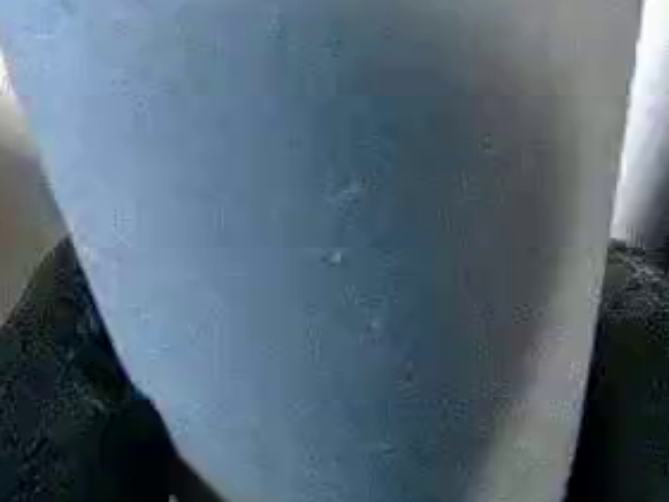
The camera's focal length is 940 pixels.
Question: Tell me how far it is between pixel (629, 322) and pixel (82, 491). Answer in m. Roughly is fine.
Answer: 0.05 meters

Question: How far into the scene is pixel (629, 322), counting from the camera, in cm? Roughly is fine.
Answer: 8 centimeters

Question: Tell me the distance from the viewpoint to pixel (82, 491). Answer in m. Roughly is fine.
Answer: 0.07 meters

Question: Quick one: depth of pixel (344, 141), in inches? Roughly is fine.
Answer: 2 inches

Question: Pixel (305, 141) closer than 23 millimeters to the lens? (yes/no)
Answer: No

